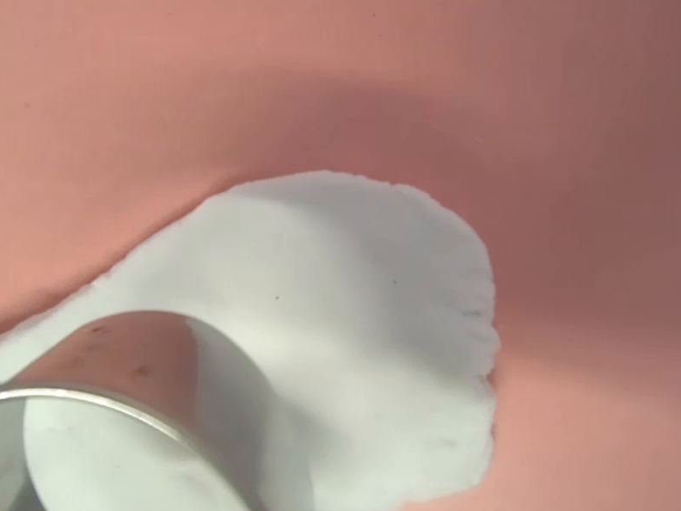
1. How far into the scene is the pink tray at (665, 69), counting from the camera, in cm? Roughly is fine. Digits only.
14
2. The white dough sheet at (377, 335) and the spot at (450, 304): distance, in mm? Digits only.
20
